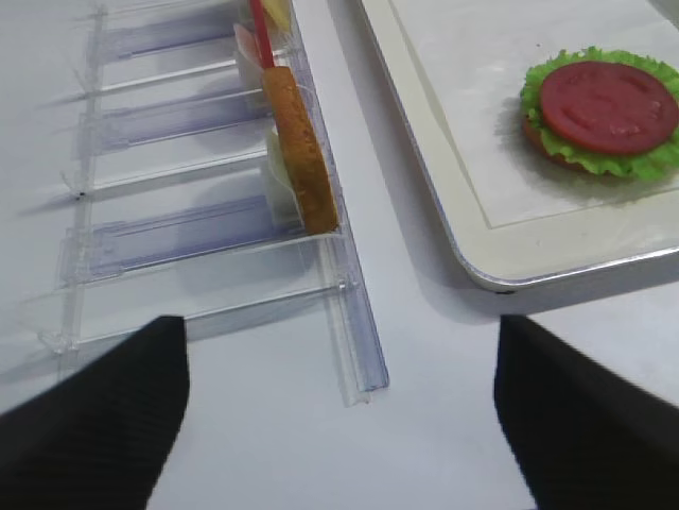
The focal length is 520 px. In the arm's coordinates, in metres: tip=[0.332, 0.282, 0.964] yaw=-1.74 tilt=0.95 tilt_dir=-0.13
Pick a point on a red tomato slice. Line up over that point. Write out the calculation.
Red tomato slice: pixel (611, 108)
Where the gripper would land: (360, 466)
Offset right in the picture ≈ 0.167 m
Offset up in the picture ≈ 0.202 m
Picture right, in the arm's axes = (cos(yaw), sin(yaw)) = (cos(-1.74), sin(-1.74)) = (-0.168, -0.986)
Picture up, in the arm's axes = (-sin(yaw), cos(yaw)) = (0.986, -0.168)
Move = offset right × picture right + offset up × picture up = 0.167 × (-0.168, -0.986) + 0.202 × (0.986, -0.168) = (0.171, -0.199) m
New position = tip + move = (0.332, 0.282) + (0.171, -0.199) = (0.503, 0.083) m
Distance to move = √(0.171² + (-0.199)²) = 0.262 m
Lined up already (within 0.02 m)? 0.262 ≥ 0.02, so no
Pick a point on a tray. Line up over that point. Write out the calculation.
Tray: pixel (510, 257)
Where the gripper would land: (360, 466)
Offset right in the picture ≈ 0.094 m
Offset up in the picture ≈ 0.113 m
Picture right, in the arm's axes = (cos(yaw), sin(yaw)) = (cos(-1.74), sin(-1.74)) = (-0.168, -0.986)
Picture up, in the arm's axes = (-sin(yaw), cos(yaw)) = (0.986, -0.168)
Move = offset right × picture right + offset up × picture up = 0.094 × (-0.168, -0.986) + 0.113 × (0.986, -0.168) = (0.096, -0.112) m
New position = tip + move = (0.332, 0.282) + (0.096, -0.112) = (0.428, 0.170) m
Distance to move = √(0.096² + (-0.112)²) = 0.148 m
Lined up already (within 0.02 m)? 0.148 ≥ 0.02, so no
